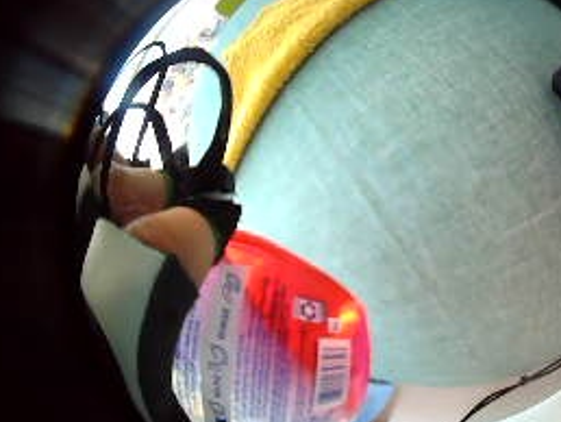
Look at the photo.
Between point (x=348, y=225) and point (x=494, y=98), which is further from where the shot was taken?
Answer: Point (x=348, y=225)
Estimate how far from the lens point (x=503, y=286) is.
Answer: 37 mm
Quick one: point (x=364, y=205) or point (x=503, y=199), which is farther out from the camera?
Answer: Point (x=364, y=205)
Tell me the distance from the viewpoint to point (x=418, y=112).
Answer: 69 mm
the depth at point (x=433, y=157)?
Answer: 67 mm
